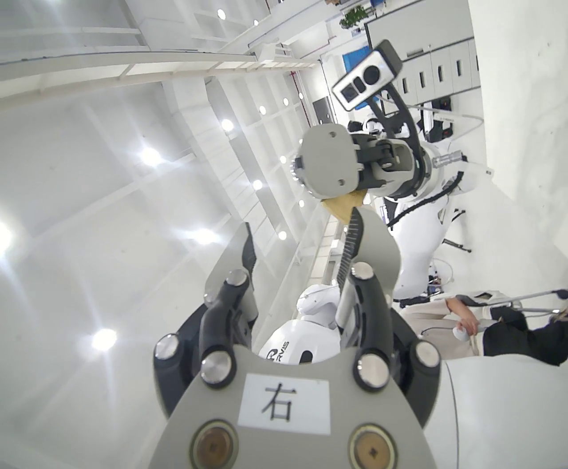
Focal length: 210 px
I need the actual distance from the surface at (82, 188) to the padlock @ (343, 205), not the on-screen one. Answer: 3.8m
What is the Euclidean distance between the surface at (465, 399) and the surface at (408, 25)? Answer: 2.1m
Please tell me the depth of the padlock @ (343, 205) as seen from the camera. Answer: 0.2m
